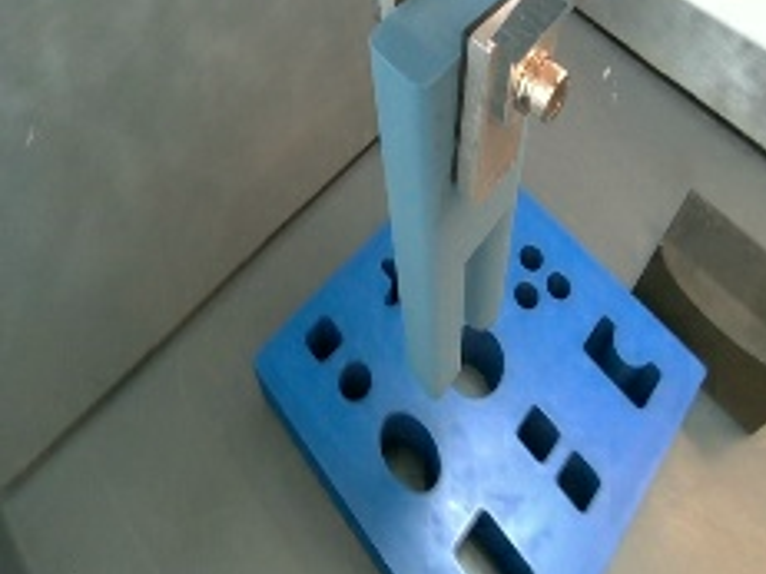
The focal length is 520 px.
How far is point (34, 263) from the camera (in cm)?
34.9
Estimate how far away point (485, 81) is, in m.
0.112
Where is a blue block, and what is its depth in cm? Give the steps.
Location: (502, 462)
Edge pixels: (366, 545), (621, 290)
Span in the image = sqrt((621 - 366)^2 + (545 - 290)^2) = 361 px
Actual span ≈ 23.0 cm
Depth = focal length * actual span / span in the image = 520 * 23.0 / 361 = 33.1 cm
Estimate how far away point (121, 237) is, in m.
0.378
